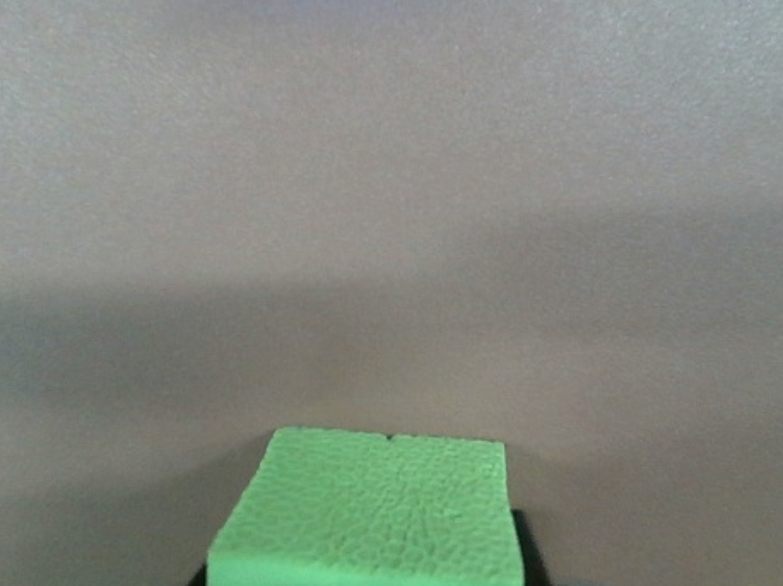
The distance from the fingertips to the green block is 4.7 centimeters.
